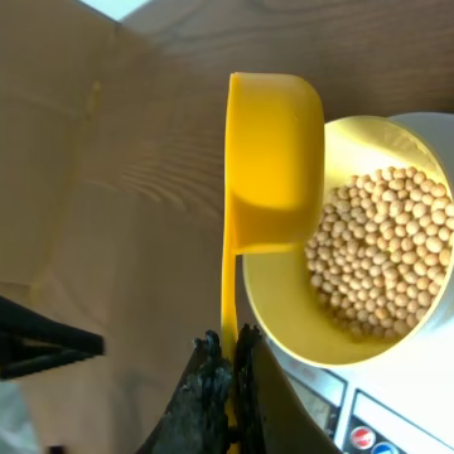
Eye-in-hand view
range to the scale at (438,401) from gripper tips: 15 cm
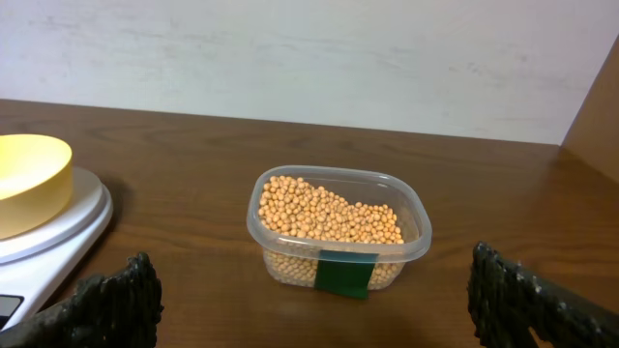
range to the white scale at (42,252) from gripper tips: 29 cm
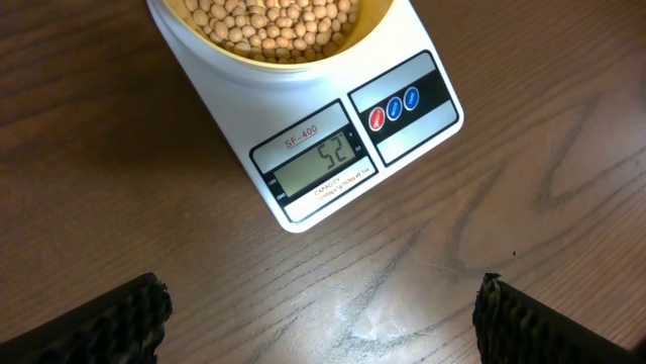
range to the scale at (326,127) from gripper tips: 13 cm
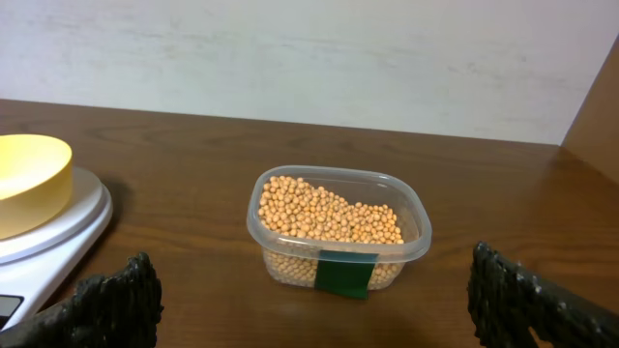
range to the green label from gripper tips: 19 cm
